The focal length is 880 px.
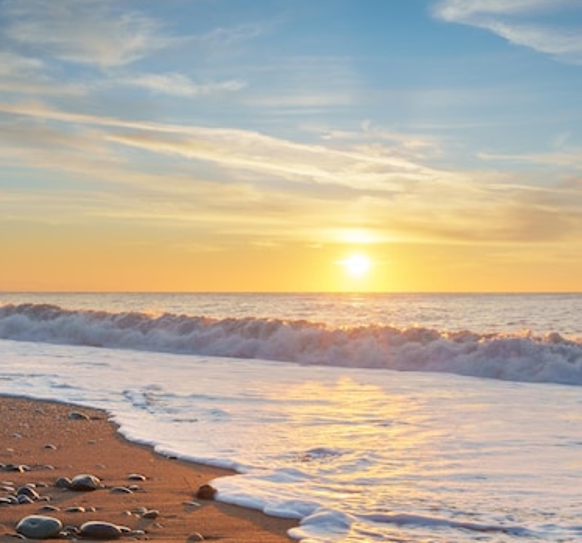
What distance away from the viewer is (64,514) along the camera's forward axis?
475 centimetres

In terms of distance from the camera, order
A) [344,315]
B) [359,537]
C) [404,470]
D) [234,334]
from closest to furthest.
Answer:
[359,537] → [404,470] → [234,334] → [344,315]

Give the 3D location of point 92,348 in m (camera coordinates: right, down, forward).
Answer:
(-4.67, 1.82, 20.41)

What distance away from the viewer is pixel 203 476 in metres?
6.04

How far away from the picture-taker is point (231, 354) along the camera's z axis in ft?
63.2

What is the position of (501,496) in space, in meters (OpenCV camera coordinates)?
(1.31, 1.40, 5.45)

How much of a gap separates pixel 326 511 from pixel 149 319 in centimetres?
1831

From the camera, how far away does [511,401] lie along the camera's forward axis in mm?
11141

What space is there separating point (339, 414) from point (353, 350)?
8067 millimetres

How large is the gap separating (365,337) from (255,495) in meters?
12.6

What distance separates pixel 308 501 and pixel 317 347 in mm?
13075

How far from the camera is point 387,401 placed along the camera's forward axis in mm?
10858

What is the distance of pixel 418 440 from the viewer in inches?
303

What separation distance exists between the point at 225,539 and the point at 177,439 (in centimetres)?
316

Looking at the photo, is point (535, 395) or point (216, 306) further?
point (216, 306)

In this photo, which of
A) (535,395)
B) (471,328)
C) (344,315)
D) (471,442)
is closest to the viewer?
(471,442)

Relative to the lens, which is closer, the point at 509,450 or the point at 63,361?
the point at 509,450

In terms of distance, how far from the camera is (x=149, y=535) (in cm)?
442

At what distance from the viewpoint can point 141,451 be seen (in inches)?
274

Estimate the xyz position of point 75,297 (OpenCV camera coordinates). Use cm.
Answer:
(-1809, 218, 7292)

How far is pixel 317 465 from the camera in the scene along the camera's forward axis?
6.46 metres

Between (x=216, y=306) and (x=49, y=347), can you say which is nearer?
(x=49, y=347)

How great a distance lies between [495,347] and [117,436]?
9758 millimetres
